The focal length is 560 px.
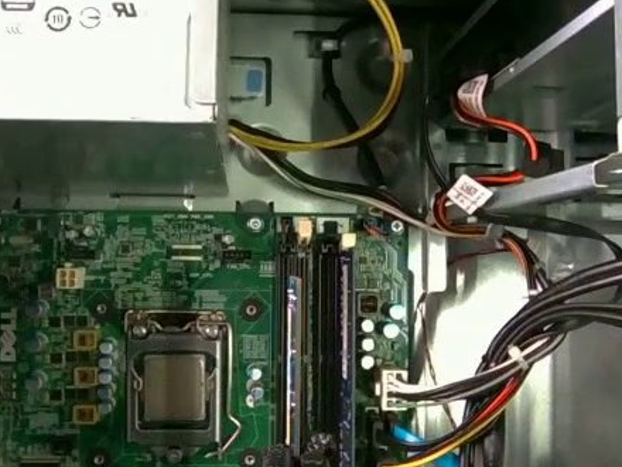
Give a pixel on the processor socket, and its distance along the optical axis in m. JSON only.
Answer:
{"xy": [177, 384], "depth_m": 0.268}

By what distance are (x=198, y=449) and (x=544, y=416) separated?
18.9 cm

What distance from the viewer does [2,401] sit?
0.263m

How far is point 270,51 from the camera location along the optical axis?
0.302 metres

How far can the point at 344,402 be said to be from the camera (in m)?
0.273

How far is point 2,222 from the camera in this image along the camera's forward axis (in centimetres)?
26.9

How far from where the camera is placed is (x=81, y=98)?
0.457 feet

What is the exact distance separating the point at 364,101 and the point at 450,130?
4.8 centimetres

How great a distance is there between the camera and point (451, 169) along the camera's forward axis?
30.4cm

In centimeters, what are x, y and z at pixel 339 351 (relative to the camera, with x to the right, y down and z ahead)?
(1.4, 5.7, 27.3)

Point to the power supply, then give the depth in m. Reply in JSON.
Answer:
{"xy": [10, 17], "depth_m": 0.138}

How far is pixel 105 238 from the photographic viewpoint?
27.5 centimetres

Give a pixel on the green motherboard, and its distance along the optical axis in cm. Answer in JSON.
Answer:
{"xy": [37, 326], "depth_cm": 26.7}

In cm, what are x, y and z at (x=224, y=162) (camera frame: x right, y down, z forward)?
(-3.2, -2.6, 20.3)

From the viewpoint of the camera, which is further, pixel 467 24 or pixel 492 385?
pixel 467 24

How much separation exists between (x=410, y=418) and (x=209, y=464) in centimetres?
10.4

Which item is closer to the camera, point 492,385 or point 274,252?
point 492,385

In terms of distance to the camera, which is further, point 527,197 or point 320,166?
point 320,166

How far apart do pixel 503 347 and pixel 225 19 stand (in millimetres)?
177

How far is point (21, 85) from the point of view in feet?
0.451
